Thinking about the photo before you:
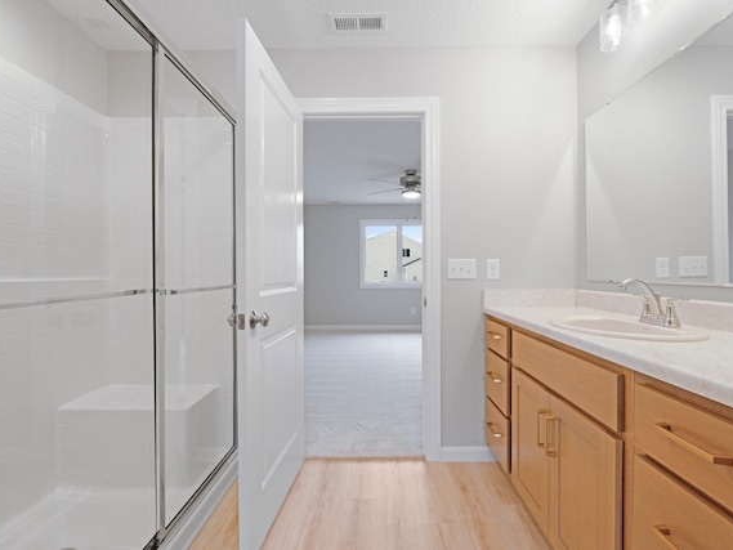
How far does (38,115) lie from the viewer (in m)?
1.95

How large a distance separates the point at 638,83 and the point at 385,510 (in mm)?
2224

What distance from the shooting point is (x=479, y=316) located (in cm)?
232

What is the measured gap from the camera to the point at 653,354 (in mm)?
957

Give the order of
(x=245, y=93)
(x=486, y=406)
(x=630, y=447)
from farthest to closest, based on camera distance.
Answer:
(x=486, y=406), (x=245, y=93), (x=630, y=447)

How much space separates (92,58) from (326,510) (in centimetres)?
254

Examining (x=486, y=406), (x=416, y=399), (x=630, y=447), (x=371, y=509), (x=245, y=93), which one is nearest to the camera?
(x=630, y=447)

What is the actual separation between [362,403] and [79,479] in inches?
75.2

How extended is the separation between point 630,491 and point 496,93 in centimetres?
204

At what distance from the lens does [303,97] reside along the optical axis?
2.33 m

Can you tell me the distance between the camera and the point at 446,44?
2.27m

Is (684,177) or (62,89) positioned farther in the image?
(62,89)

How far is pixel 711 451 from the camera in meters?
0.74

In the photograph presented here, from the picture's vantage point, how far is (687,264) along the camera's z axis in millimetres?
1558

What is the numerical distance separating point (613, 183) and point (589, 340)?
3.92ft

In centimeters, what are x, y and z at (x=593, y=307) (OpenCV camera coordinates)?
(121, 17, 216)

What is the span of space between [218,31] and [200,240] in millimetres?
1119

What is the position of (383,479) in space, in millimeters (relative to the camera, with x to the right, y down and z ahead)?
(88, 1047, 2100)

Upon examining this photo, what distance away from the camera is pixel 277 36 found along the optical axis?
2245 mm

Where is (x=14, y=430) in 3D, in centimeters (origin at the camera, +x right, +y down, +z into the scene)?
(-148, 66, 177)

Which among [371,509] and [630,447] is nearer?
[630,447]

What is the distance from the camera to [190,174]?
2279mm

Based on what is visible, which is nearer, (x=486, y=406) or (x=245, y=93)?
(x=245, y=93)
